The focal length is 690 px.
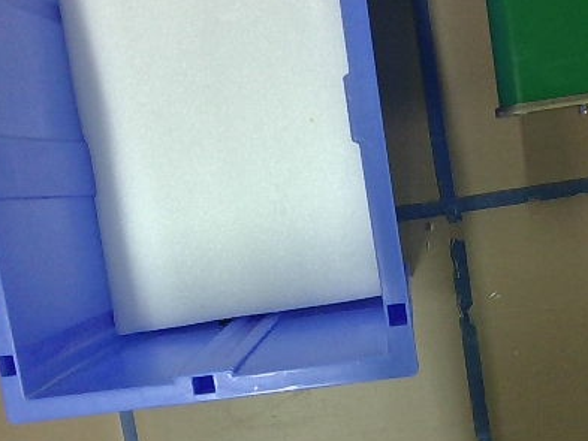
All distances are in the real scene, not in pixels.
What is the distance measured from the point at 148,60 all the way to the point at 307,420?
250 millimetres

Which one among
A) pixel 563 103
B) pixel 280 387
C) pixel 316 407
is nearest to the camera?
pixel 280 387

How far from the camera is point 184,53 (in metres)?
0.420

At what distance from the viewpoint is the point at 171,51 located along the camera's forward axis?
0.421m

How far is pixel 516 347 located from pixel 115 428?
0.279 m

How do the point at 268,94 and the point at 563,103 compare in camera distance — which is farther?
the point at 268,94

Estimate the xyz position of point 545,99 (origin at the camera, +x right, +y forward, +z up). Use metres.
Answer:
(0.129, 0.352, 0.063)

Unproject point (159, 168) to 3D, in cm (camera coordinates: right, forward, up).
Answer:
(-8.0, 42.6, 3.1)

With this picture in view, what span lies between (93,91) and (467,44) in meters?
0.228

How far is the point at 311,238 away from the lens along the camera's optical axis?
41.5cm

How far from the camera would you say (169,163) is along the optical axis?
425mm

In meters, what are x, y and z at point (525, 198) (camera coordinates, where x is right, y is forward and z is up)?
(0.145, 0.424, 0.014)

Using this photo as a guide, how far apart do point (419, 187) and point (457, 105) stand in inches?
2.19

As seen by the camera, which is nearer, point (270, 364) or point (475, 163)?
point (270, 364)

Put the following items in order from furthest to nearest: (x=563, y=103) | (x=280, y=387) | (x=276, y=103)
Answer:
(x=276, y=103) > (x=563, y=103) > (x=280, y=387)

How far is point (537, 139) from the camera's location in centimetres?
42.0

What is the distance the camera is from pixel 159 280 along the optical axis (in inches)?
16.90

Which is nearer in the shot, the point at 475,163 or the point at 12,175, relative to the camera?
the point at 12,175

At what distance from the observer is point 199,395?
0.324 m

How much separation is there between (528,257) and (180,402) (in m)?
0.233

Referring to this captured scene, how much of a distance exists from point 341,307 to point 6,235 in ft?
0.618

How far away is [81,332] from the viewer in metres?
0.398

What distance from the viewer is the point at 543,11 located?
35.1 centimetres
